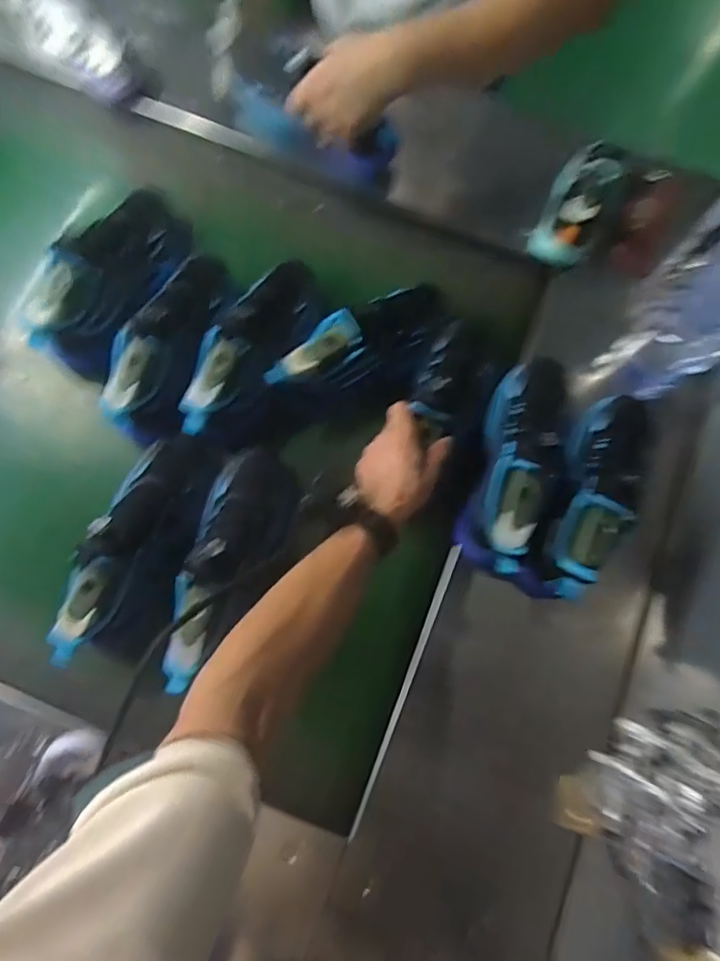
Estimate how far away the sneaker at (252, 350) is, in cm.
67.0
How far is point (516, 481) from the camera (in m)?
0.577
